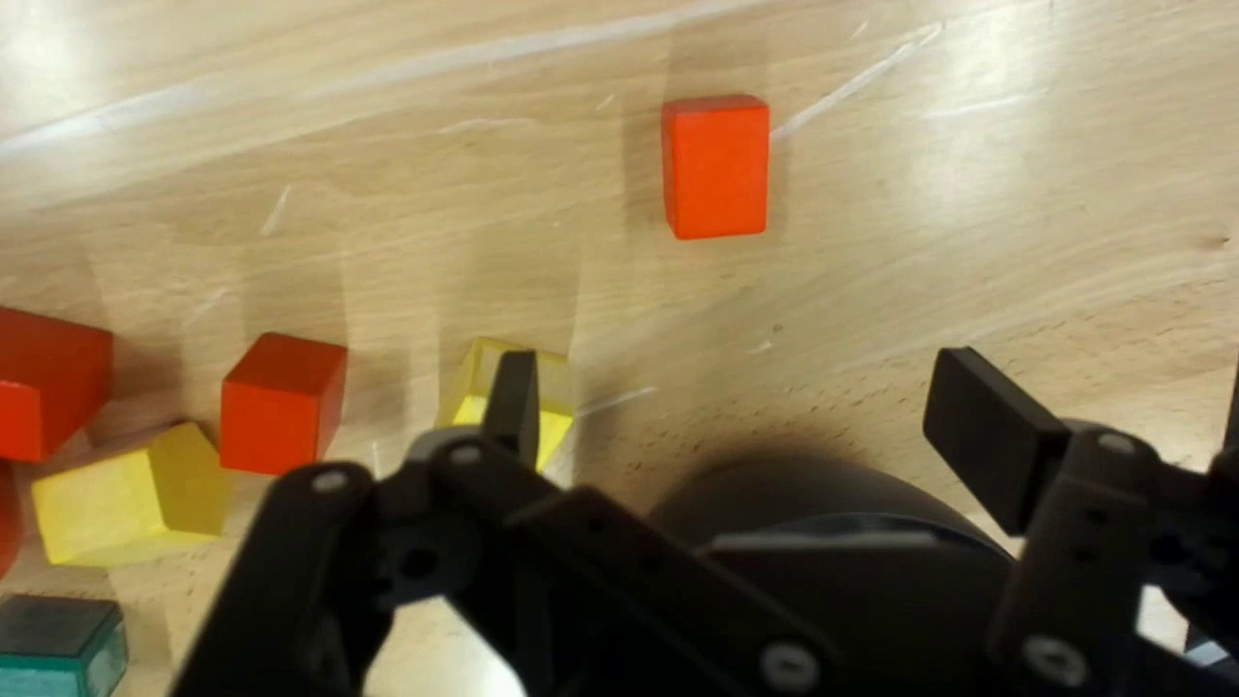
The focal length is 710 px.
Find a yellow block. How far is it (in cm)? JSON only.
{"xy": [127, 509], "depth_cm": 21.9}
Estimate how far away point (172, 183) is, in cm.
21.2
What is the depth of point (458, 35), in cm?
20.1
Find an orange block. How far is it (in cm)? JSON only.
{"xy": [286, 380], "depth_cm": 21.6}
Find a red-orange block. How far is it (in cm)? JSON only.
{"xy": [53, 351], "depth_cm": 21.4}
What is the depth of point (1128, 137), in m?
0.23
